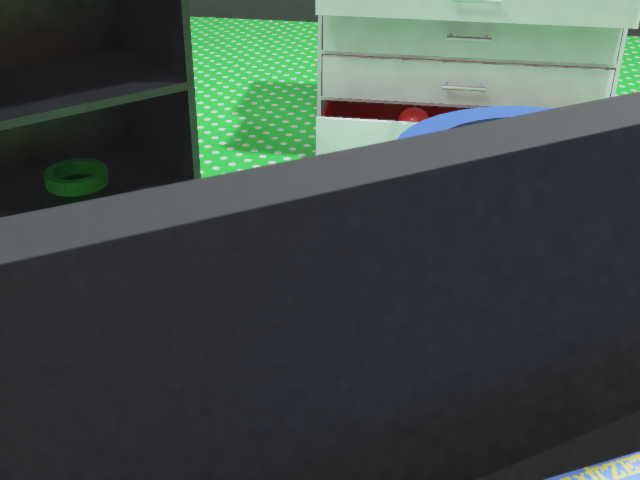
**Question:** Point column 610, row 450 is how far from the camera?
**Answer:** 17cm

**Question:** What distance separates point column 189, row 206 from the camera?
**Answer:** 11cm

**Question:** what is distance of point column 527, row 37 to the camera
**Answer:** 186cm

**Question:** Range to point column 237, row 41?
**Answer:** 290cm

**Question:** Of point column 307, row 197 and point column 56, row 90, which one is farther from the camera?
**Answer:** point column 56, row 90

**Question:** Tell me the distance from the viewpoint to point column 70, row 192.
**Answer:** 134cm

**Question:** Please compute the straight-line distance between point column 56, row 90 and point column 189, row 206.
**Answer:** 123cm

